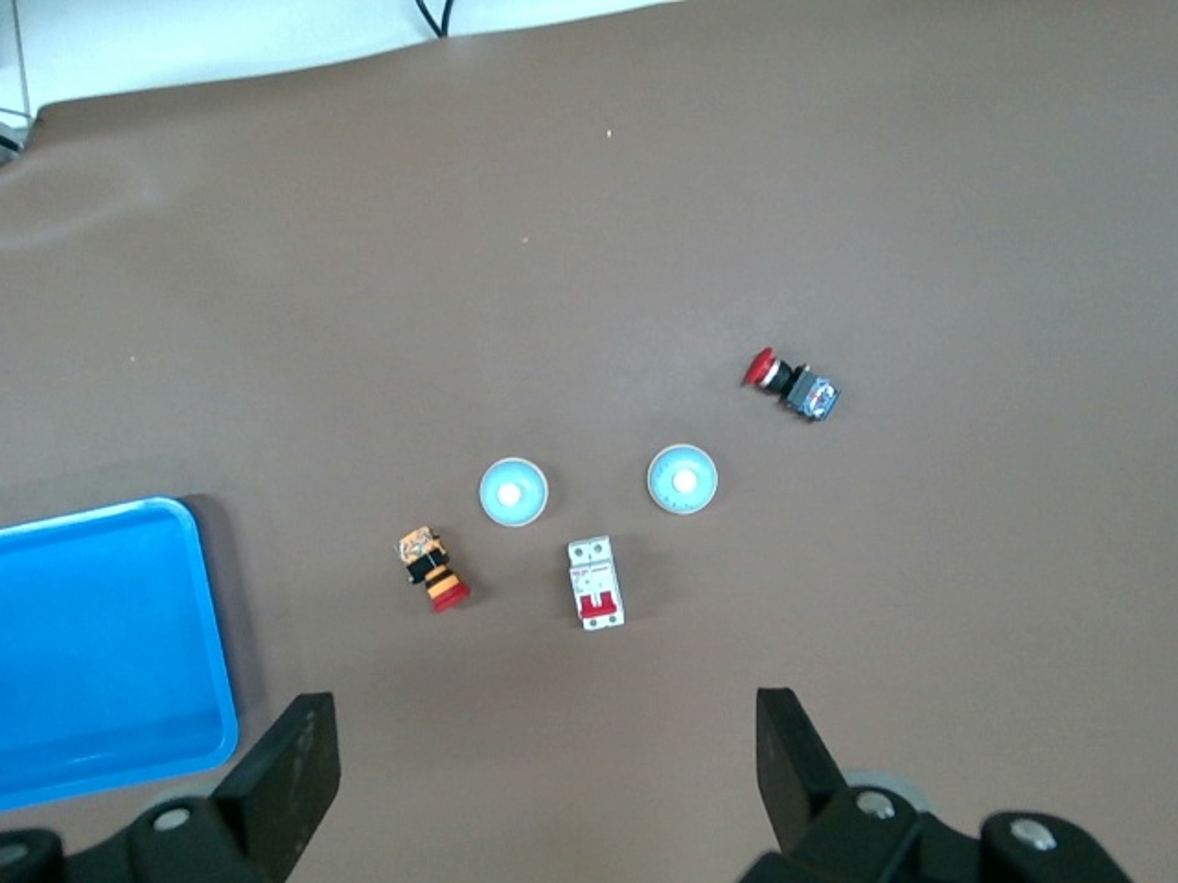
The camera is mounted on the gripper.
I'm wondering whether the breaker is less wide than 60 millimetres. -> Yes.
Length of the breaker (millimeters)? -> Approx. 78 millimetres.
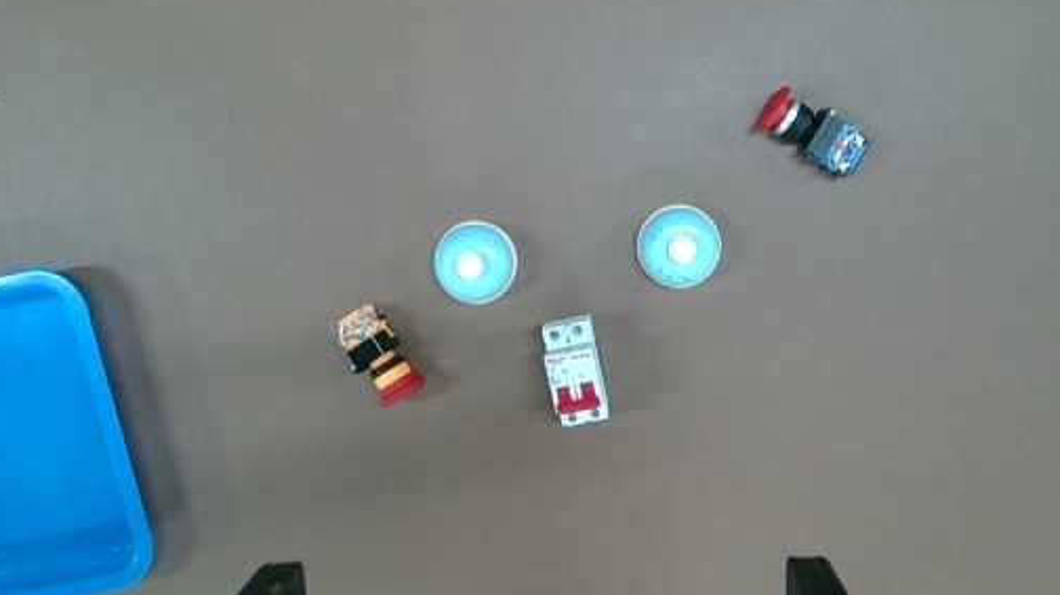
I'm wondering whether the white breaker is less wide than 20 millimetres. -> No.
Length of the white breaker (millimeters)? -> Approx. 77 millimetres.
